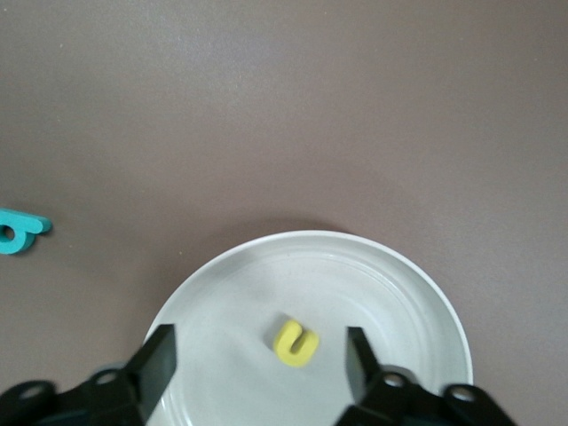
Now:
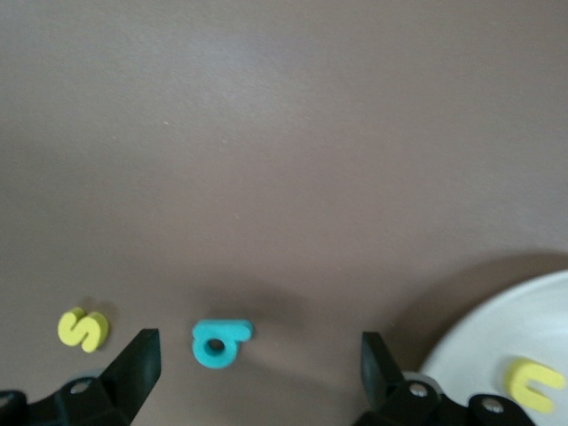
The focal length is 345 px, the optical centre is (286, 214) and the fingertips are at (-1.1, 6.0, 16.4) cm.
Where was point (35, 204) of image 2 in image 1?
out of view
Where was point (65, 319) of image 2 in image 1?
out of view
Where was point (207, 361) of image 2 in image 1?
out of view
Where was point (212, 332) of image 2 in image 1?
[5, 220]
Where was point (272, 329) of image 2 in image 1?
[71, 232]
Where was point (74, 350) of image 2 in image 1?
out of view
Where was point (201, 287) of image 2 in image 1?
[9, 178]
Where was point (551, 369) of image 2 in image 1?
[312, 333]
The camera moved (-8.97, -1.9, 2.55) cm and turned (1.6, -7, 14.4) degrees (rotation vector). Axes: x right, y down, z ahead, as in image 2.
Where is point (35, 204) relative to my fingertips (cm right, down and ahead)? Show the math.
Match in image 1: out of view, so can't triangulate
Estimated depth ~ 19.4 cm
Right of the camera ~ -14.3 cm
Down from the camera ~ -0.6 cm
Offset = (right, down, depth) - fingertips = (-14.3, -0.6, 19.4) - (-1.1, 6.0, 16.4) = (-13.2, -6.6, 3.0) cm
If I closed now, would that point be between the fingertips? no
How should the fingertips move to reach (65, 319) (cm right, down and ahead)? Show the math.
Match in image 1: out of view, so can't triangulate
Estimated depth ~ 19.0 cm
Right of the camera = (x - centre x) * depth / focal length = (65 - 286) * 19.0 / 345 = -12.2 cm
Down from the camera = (y - centre y) * depth / focal length = (319 - 214) * 19.0 / 345 = 5.8 cm
Offset = (right, down, depth) - fingertips = (-12.2, 5.8, 19.0) - (-1.1, 6.0, 16.4) = (-11.1, -0.2, 2.6) cm
If I closed now, would that point be between the fingertips? no
